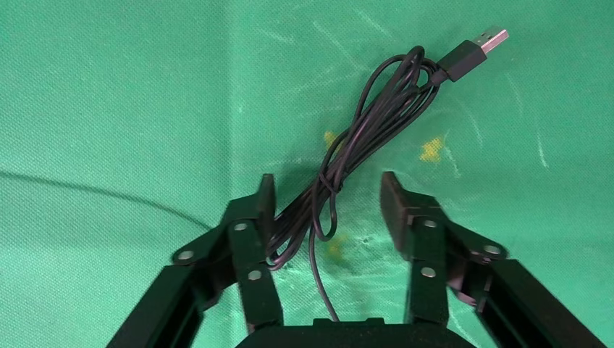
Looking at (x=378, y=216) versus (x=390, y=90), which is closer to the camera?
(x=390, y=90)

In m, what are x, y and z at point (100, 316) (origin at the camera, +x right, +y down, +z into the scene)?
(-0.113, 0.075, 0.170)

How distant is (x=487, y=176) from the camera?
0.185 metres

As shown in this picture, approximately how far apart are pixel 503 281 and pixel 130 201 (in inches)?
6.51

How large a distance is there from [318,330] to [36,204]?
0.164m

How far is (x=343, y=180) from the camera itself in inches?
6.67

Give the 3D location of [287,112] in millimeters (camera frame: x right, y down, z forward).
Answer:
(-11, -34, 165)

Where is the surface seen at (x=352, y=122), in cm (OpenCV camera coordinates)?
(2.3, -2.9, 16.5)

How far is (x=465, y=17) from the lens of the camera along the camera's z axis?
0.168 m

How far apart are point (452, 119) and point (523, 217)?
79 millimetres

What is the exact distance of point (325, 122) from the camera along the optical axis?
168mm

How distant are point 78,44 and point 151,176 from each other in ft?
0.229

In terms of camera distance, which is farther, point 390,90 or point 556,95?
point 556,95

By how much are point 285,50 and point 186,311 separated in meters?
0.126

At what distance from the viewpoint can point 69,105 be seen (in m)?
0.152

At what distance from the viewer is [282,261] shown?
0.172m

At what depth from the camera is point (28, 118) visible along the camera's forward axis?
150 mm

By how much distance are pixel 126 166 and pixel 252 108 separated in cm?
7.0

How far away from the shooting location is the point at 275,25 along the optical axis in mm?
157

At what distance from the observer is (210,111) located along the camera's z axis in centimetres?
16.0
